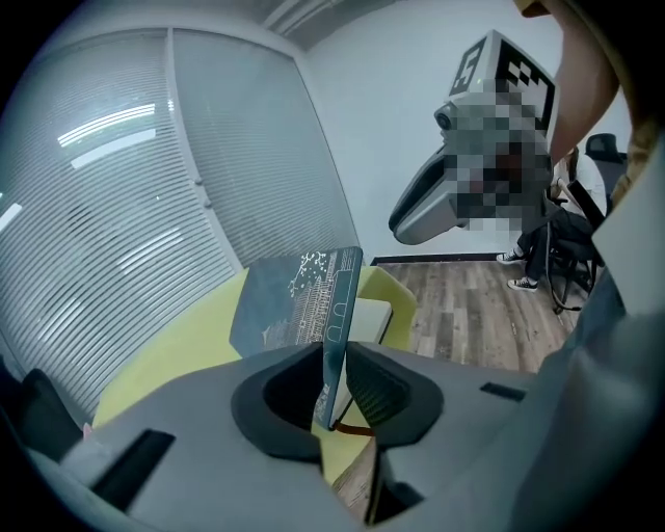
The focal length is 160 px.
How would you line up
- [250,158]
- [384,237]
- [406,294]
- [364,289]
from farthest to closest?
[384,237] > [250,158] > [406,294] > [364,289]

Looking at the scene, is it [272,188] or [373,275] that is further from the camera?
[272,188]

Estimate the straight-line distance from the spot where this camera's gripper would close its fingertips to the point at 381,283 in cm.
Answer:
18.5

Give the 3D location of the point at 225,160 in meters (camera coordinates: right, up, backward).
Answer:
(-0.494, 0.482, -0.558)

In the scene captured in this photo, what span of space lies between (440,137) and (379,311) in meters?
1.531

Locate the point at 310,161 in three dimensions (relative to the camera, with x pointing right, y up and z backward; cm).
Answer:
(-16.3, 73.0, -98.1)

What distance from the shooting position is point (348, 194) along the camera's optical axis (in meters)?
1.375

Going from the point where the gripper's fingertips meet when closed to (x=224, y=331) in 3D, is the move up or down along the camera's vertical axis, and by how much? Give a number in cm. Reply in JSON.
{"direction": "down", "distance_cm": 7.6}

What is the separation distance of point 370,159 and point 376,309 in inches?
56.03

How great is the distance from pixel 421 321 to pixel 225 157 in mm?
1447

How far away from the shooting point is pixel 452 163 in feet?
0.296

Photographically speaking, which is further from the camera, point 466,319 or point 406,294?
point 466,319

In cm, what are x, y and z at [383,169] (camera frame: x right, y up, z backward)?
(43.9, 82.7, -120.3)

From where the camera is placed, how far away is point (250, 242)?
68.1 cm

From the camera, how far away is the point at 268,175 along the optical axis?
2.429 feet

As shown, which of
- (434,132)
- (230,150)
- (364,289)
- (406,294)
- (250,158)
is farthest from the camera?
(434,132)

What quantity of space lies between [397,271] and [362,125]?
1.406 meters

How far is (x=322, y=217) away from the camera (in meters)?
1.086

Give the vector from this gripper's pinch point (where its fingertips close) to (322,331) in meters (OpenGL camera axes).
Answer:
(-0.016, 0.002, -0.005)

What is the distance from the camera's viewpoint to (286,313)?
5.43 inches

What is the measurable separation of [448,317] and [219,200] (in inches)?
56.46

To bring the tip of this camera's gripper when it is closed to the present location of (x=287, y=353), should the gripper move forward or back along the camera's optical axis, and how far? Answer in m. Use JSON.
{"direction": "back", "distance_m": 0.029}

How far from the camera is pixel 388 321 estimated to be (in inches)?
6.58

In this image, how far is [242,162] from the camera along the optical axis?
0.621 metres

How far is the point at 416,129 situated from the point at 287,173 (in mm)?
1099

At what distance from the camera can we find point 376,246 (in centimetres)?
159.6

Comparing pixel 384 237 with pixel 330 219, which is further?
pixel 384 237
